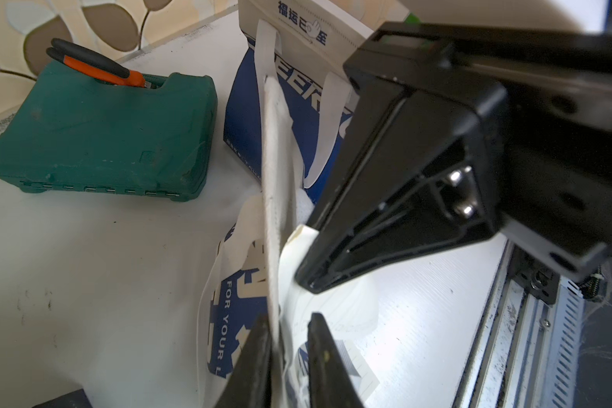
Determine the left-right offset of the receipt near (330, 306) from the fingertips. I need it in centimeters. The left/right displacement of the receipt near (330, 306) relative to the tool tip is 2.3 centimetres right.
How much further along its pointing direction must the tool tip go to reach the level of the receipt near (330, 306), in centimeters? In the gripper's forward direction, the gap from the tips to the receipt near (330, 306) measures 4.1 centimetres.
